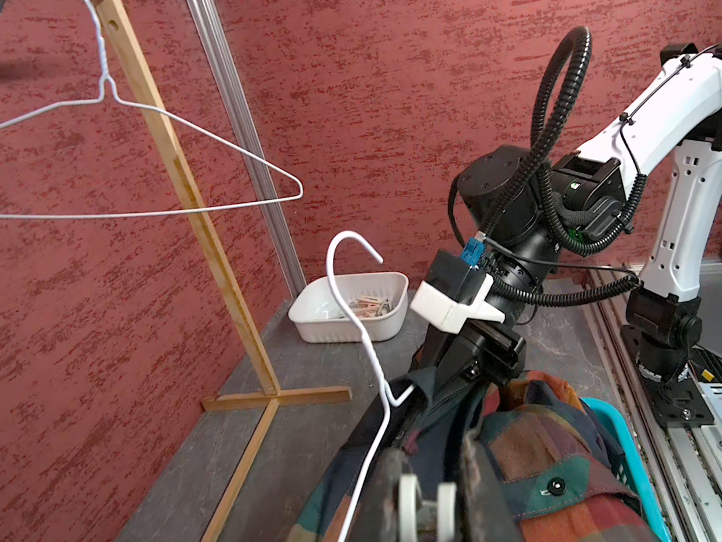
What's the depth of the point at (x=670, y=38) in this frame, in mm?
583 mm
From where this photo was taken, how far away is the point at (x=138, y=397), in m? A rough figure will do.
0.67 m
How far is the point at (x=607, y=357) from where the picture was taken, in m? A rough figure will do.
0.61 m
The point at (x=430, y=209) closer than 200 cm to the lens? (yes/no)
yes
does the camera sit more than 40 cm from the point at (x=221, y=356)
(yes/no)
yes
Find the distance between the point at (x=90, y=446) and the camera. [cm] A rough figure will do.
60 cm
